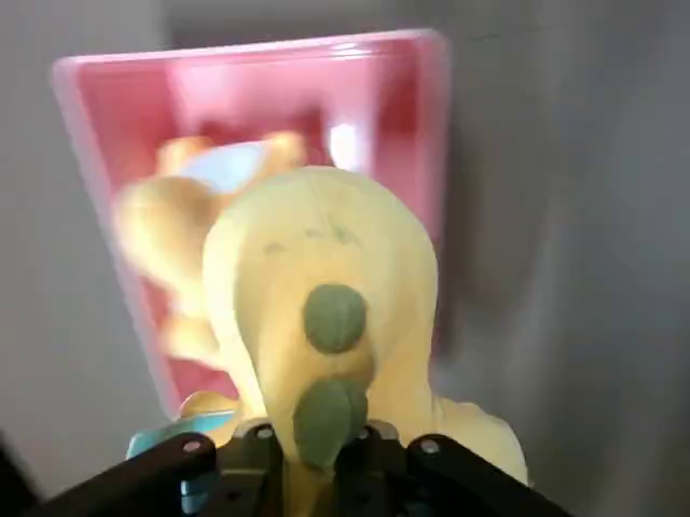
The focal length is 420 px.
Query: depth from camera for point (330, 58)
Result: ~32.2 centimeters
Query: Guess how far point (539, 438) is from the lens.
Result: ~44.8 centimeters
Query: So how far away from us is point (511, 474) in this picture?
Result: ~19.1 centimeters
